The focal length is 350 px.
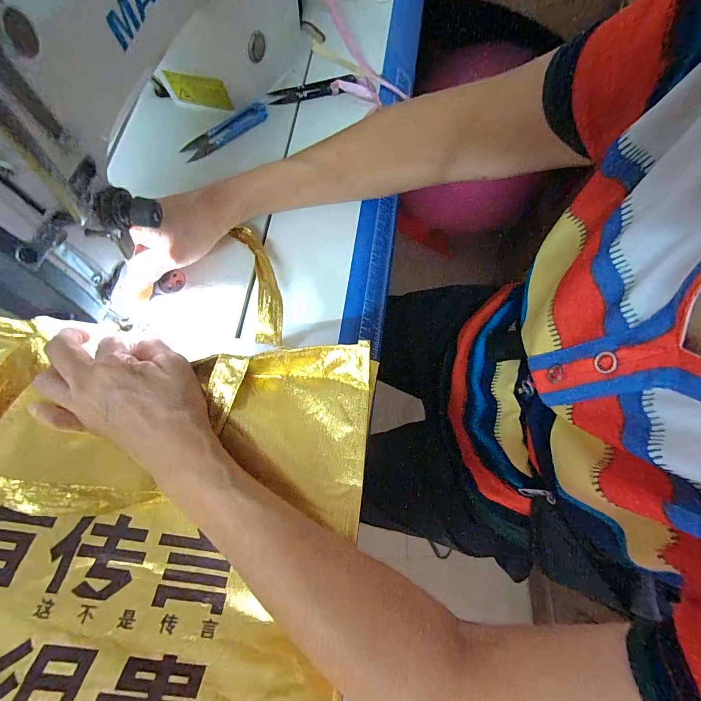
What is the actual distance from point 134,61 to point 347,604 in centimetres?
32.2

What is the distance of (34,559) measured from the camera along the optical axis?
0.761 ft

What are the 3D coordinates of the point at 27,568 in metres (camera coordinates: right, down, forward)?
(-0.212, 0.143, 0.229)

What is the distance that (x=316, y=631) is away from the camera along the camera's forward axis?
0.613 ft

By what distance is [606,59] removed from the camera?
8.84 inches

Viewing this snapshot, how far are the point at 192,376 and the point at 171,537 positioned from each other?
0.378 feet

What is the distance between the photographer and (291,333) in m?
0.31

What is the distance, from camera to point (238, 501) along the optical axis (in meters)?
0.22

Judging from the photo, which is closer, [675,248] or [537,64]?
[675,248]

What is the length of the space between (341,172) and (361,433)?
0.22 m

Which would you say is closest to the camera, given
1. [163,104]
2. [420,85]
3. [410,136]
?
[410,136]

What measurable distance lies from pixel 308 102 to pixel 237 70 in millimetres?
80

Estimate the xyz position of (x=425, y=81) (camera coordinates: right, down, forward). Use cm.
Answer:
(16.5, -58.9, 76.4)

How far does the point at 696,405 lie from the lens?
0.18m

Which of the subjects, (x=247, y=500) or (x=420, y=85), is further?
(x=420, y=85)

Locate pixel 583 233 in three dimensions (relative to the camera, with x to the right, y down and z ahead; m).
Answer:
(0.178, -0.089, 0.265)

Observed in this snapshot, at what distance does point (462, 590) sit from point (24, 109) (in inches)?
35.13

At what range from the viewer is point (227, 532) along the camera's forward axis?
0.720 feet

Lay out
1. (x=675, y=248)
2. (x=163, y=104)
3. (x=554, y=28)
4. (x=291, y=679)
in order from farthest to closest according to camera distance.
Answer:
(x=554, y=28)
(x=163, y=104)
(x=291, y=679)
(x=675, y=248)

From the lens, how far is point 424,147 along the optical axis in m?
0.30

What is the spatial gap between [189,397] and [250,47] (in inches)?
13.56

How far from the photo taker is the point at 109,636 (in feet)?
0.71

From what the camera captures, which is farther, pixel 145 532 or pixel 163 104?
pixel 163 104
